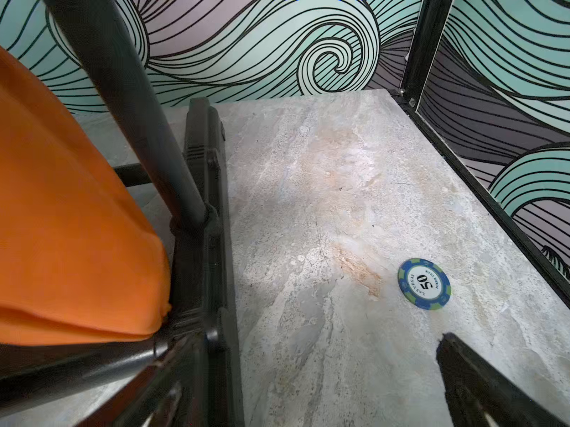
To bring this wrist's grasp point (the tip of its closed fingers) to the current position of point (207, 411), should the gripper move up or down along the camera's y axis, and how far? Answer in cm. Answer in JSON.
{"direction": "down", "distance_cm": 4.4}

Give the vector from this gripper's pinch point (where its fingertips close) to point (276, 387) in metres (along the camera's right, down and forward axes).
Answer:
(-0.016, 0.052, 0.058)

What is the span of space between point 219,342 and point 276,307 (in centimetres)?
5.2

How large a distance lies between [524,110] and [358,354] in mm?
301

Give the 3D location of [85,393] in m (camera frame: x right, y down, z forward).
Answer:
(-0.118, 0.101, 0.161)

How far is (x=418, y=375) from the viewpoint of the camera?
15.0 centimetres

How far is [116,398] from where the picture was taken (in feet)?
0.229

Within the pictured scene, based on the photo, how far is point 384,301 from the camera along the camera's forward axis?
18.2 cm

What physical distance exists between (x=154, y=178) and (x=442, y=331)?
219 millimetres

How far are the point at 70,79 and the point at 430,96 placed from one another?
0.568 meters

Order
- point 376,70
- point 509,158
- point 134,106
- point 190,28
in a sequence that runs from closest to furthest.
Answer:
point 134,106
point 509,158
point 190,28
point 376,70

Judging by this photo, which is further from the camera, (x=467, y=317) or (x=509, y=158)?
(x=509, y=158)

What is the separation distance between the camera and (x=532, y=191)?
0.235m

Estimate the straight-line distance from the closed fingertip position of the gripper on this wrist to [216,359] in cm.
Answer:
7.7

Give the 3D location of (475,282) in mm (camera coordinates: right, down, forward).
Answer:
(163, 55, 187)

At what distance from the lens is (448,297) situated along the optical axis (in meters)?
0.180

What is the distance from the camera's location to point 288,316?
7.05 inches

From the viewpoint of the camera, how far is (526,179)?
0.787ft

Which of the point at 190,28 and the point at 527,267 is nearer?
the point at 527,267

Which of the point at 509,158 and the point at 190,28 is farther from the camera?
the point at 190,28

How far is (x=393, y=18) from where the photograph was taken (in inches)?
14.20

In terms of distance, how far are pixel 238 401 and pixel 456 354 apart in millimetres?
119

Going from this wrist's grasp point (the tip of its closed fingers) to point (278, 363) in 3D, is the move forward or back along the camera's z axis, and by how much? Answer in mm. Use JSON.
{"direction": "forward", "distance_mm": 67}

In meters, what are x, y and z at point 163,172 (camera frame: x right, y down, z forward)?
(-0.070, -0.023, 0.151)

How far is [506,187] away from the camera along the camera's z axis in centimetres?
26.4

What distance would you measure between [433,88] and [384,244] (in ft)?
1.014

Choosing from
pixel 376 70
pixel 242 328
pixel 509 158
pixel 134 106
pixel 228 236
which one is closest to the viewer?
pixel 134 106
